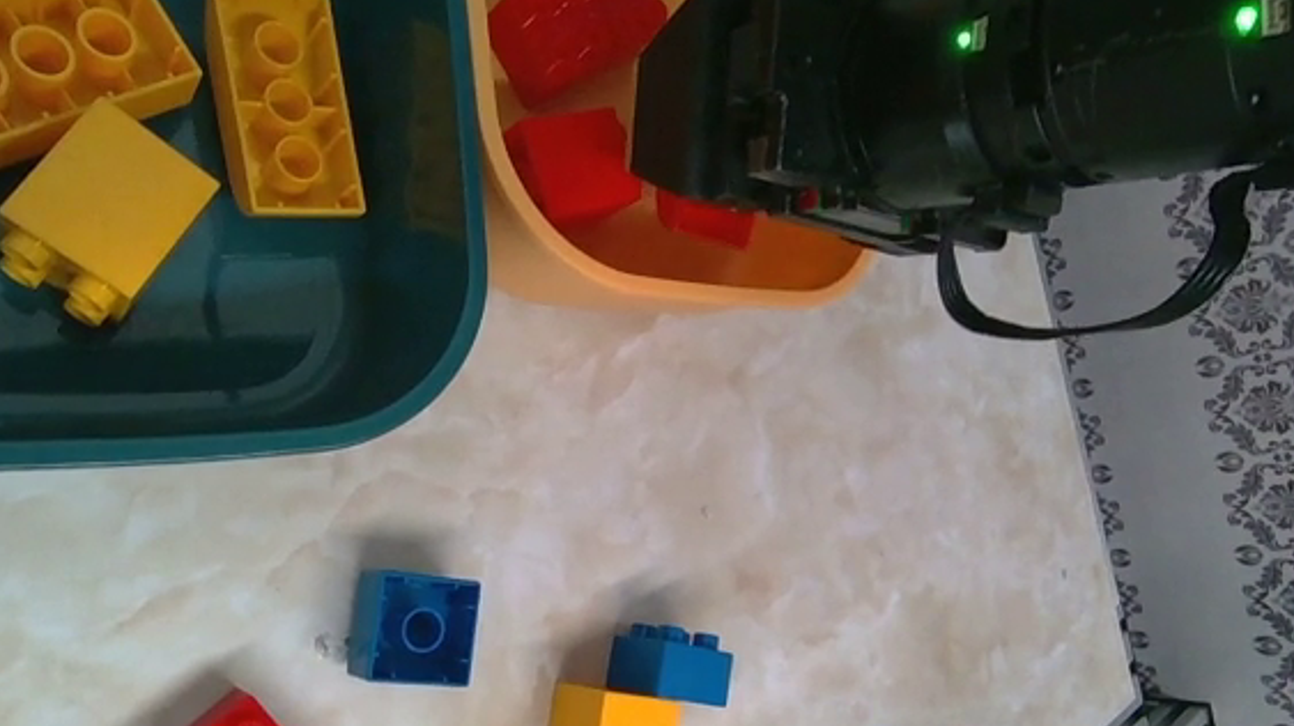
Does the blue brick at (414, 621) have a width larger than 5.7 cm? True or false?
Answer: False
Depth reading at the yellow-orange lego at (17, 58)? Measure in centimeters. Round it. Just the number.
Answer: 21
